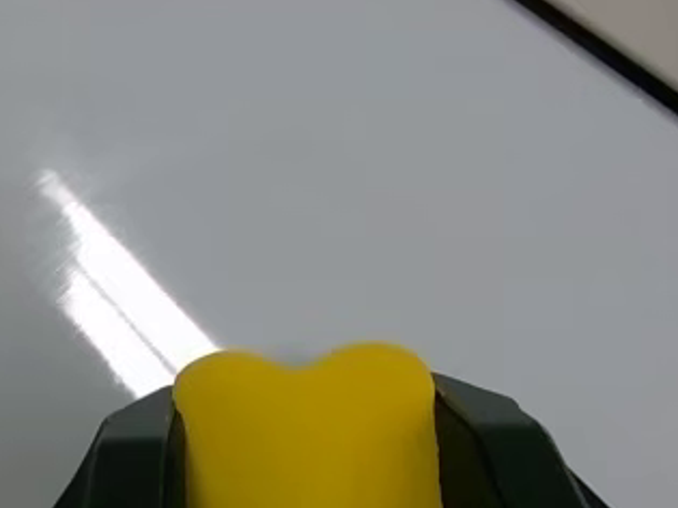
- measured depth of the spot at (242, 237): 12cm.
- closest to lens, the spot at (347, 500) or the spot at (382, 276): The spot at (347, 500).
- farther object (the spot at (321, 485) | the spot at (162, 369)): The spot at (162, 369).
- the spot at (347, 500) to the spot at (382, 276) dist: 4cm.
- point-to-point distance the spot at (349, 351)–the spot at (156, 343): 3cm.
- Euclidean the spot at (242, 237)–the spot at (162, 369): 2cm.
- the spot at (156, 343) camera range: 12cm.
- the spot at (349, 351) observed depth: 10cm.
